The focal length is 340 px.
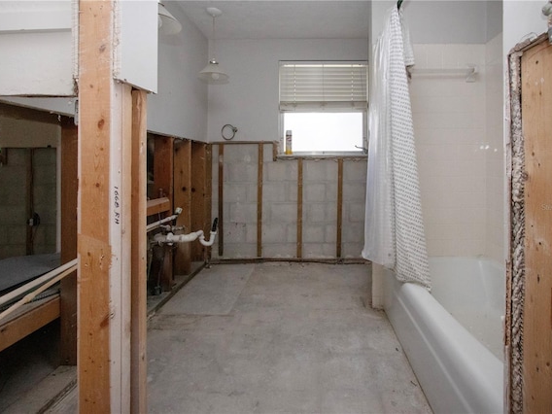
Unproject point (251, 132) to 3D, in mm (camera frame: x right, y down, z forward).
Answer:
(-313, -931, 4317)

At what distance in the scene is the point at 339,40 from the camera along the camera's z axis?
4.30 meters

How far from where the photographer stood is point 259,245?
4.36 metres

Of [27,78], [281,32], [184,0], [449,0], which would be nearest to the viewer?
[27,78]

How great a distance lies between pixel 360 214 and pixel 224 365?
279cm

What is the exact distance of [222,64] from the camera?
431cm

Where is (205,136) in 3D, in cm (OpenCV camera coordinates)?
(-88, -88, 427)

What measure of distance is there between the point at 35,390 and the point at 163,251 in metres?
1.47

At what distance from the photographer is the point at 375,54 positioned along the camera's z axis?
2.63m

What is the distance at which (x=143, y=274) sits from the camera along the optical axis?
3.55 feet

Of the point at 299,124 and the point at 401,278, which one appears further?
the point at 299,124

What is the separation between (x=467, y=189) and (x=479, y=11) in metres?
1.42

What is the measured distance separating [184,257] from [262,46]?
2742 millimetres

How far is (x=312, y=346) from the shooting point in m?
2.23

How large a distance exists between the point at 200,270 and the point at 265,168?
1461 millimetres

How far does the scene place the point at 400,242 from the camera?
2.35 m

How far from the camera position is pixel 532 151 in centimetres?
79

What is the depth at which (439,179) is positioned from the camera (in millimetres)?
2852

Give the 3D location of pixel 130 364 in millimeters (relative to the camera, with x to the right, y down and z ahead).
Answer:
(-452, 491, 1057)

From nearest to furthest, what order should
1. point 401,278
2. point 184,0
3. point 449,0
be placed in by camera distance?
point 401,278
point 449,0
point 184,0

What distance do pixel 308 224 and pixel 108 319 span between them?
138 inches

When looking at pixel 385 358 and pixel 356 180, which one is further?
pixel 356 180

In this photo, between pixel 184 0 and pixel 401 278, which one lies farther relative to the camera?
pixel 184 0
